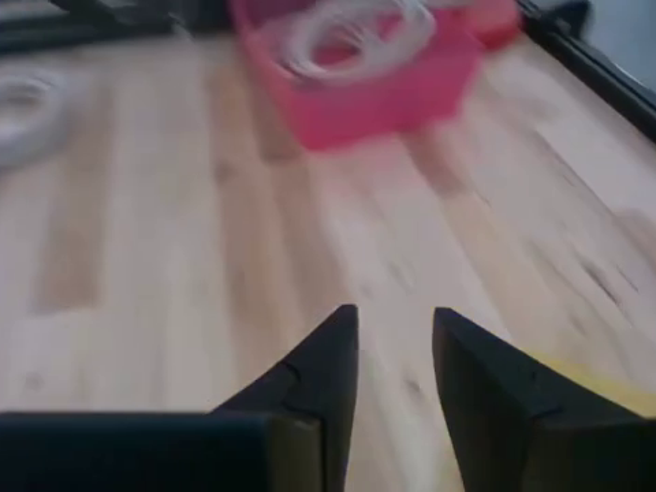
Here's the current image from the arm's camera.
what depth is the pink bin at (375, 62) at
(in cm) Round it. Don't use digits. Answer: thirty-nine centimetres
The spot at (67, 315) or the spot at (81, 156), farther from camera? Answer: the spot at (81, 156)
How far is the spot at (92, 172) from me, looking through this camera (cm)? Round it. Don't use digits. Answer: forty centimetres
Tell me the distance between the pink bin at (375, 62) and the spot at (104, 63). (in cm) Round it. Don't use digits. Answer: thirty-three centimetres
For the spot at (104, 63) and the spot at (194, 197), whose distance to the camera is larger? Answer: the spot at (104, 63)
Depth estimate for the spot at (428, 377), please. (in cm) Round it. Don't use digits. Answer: twenty-six centimetres
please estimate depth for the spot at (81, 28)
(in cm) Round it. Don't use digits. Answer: fifty-five centimetres
